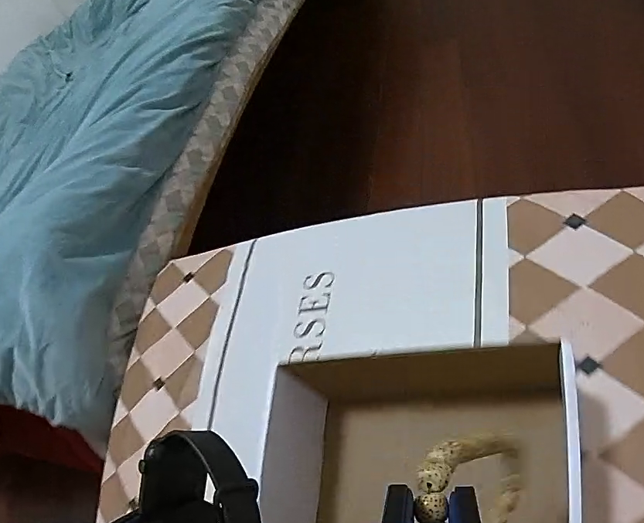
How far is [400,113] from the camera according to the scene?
126.6 cm

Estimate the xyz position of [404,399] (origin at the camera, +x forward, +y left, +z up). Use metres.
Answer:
(0.317, -0.057, -0.095)

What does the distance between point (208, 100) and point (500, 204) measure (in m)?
0.594

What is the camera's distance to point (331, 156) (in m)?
1.278

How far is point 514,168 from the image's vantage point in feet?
3.212

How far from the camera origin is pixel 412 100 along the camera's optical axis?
4.197 feet

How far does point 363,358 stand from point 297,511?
0.113m

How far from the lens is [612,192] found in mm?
335

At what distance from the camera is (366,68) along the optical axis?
1.501m

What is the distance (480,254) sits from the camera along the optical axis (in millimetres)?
359

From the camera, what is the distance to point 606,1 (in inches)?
49.63

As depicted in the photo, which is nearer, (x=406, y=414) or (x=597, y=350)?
(x=597, y=350)

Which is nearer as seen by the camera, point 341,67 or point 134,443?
point 134,443

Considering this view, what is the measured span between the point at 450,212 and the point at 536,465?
0.224 meters

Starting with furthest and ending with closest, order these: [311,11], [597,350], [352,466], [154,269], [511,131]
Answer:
1. [311,11]
2. [511,131]
3. [154,269]
4. [352,466]
5. [597,350]

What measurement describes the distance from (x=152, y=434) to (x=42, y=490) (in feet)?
3.628

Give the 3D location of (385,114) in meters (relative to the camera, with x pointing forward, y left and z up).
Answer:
(1.288, -0.157, 0.415)

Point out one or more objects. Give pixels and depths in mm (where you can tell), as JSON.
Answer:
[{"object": "tan beaded bracelet", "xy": [470, 451]}, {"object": "box", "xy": [569, 456], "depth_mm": 185}]
